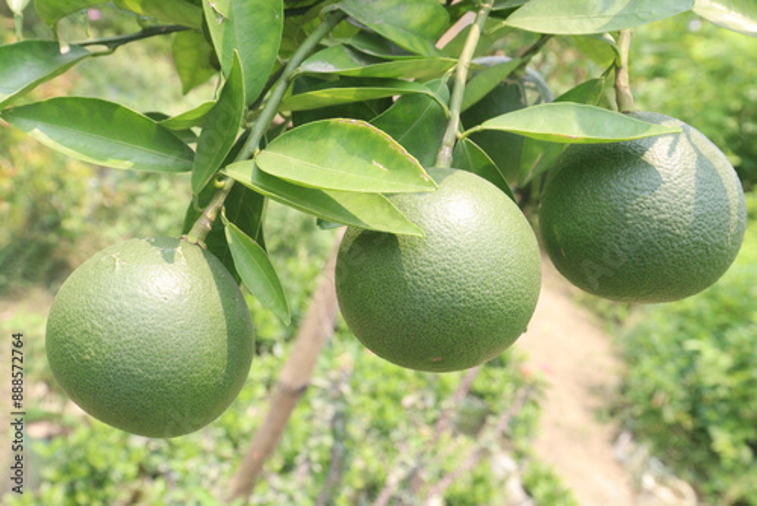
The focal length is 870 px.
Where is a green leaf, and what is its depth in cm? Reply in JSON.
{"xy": [573, 124], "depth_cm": 35.9}
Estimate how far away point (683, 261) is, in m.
0.382
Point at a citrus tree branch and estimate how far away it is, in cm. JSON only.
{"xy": [262, 124], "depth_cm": 35.9}
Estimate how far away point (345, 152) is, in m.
0.339
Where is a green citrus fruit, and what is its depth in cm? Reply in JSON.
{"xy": [150, 337], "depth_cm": 34.4}
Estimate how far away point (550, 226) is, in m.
0.405
